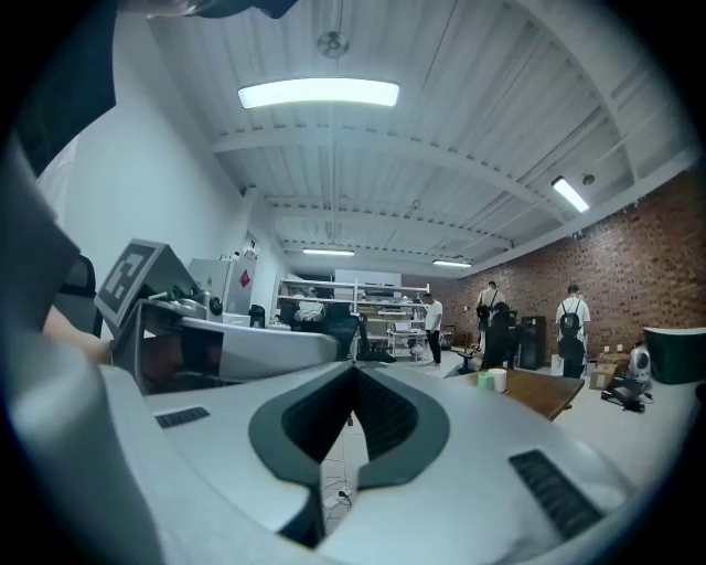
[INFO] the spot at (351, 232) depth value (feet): 11.4
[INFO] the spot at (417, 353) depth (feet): 11.8
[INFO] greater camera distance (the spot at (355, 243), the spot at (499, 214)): spot at (355, 243)
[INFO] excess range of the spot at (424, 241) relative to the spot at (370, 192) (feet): 4.2
